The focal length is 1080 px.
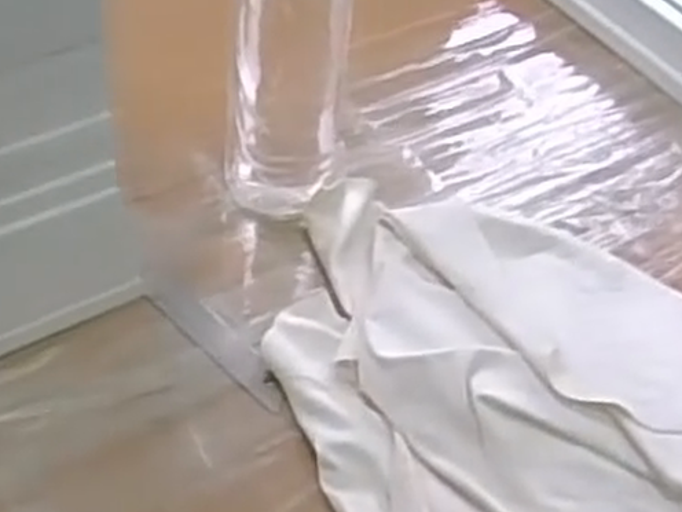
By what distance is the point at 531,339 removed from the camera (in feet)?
1.541

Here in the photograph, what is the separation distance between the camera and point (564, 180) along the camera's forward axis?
1.980 ft

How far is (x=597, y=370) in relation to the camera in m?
0.476

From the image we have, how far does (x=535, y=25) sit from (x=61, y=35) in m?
0.389

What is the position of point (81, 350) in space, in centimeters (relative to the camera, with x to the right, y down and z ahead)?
(-12.0, 4.3, 49.2)

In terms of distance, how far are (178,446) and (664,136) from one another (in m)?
0.335

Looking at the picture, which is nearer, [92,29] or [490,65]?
[92,29]

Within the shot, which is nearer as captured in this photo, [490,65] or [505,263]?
[505,263]

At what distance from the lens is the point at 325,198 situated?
0.552 meters

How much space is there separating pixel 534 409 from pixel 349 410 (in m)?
0.078

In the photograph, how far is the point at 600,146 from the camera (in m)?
0.619

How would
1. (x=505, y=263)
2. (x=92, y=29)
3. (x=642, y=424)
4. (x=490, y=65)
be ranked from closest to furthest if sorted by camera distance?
(x=92, y=29) < (x=642, y=424) < (x=505, y=263) < (x=490, y=65)

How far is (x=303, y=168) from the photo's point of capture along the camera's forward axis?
532 mm

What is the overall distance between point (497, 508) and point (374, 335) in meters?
0.092

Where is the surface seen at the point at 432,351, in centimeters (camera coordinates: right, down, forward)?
(3.9, 4.1, 46.7)

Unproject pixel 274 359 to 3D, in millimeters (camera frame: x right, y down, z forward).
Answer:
(-31, 47, 493)

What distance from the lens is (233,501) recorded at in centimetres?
45.4

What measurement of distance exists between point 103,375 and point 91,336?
22 mm

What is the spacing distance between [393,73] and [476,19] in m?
0.073

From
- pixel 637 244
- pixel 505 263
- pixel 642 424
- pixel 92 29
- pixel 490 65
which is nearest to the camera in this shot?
pixel 92 29

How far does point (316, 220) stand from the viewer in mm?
547

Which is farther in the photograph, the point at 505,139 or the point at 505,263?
the point at 505,139

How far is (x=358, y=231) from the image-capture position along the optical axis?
1.805ft
